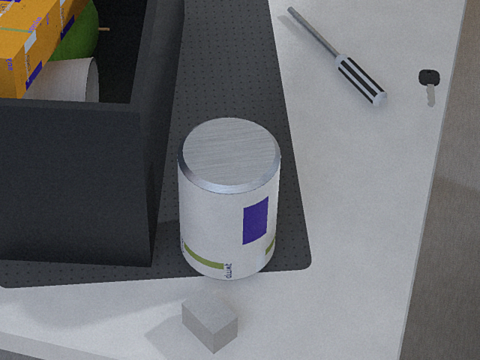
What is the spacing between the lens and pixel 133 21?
1.019 metres

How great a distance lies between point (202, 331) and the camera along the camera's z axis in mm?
777

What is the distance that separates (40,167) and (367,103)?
1.088 feet

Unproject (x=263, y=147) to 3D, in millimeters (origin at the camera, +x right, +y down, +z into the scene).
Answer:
(17, -23, 768)

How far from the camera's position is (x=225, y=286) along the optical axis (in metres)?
0.822

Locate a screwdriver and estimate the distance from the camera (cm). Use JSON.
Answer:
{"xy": [346, 65], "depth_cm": 96.7}

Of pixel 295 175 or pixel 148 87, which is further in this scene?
pixel 295 175

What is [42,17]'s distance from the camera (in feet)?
2.637

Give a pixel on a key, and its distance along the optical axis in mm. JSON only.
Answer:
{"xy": [430, 82], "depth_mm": 971}

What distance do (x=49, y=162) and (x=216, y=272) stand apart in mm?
157

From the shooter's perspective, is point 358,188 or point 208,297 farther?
point 358,188

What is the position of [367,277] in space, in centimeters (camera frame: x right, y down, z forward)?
(9.8, 7.6, 83.0)

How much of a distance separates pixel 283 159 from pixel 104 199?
7.64 inches

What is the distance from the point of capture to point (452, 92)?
2.271m

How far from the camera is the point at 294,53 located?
3.275ft

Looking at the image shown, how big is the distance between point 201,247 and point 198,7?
32.5 centimetres

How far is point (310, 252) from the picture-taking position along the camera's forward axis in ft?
2.771

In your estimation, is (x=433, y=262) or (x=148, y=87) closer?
(x=148, y=87)

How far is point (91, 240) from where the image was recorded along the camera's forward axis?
2.659ft
